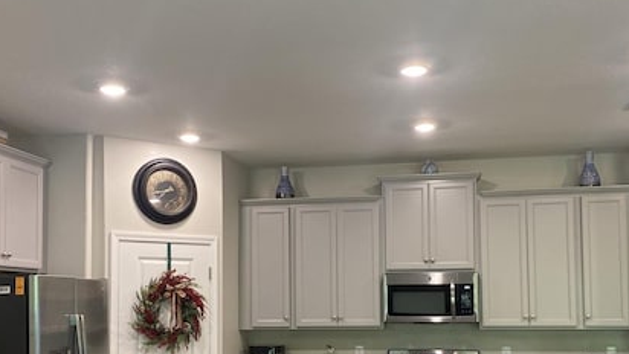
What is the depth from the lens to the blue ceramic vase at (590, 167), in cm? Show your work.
Opposite edges: (590, 150), (589, 186)
True size parallel to the image plane: about 28.8 cm
Apparent size = sqrt((590 - 589)^2 + (186 - 150)^2) = 36 px
Focal length: about 720 px
Depth = focal length * true size / apparent size = 720 * 28.8 / 36 = 576.0 cm
